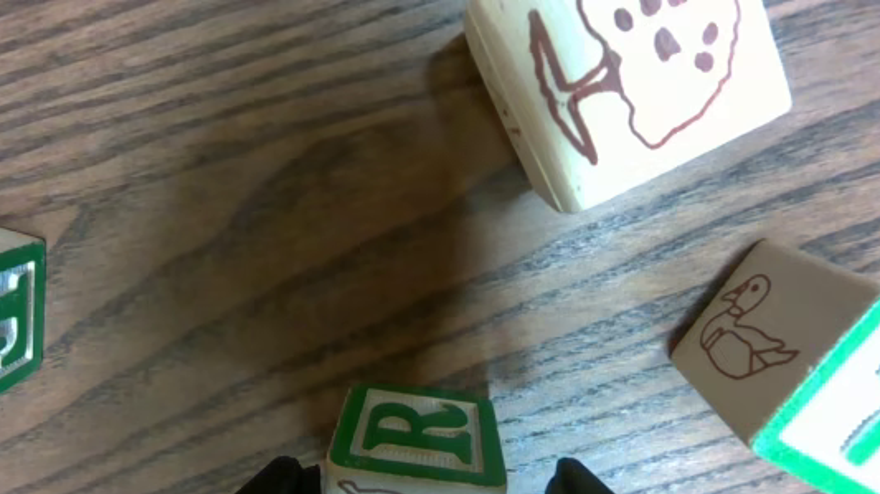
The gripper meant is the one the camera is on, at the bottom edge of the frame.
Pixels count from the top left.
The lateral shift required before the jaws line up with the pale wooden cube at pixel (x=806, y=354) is 5.8 cm right.
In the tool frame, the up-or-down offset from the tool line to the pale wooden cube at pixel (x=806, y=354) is 3.1 cm up.
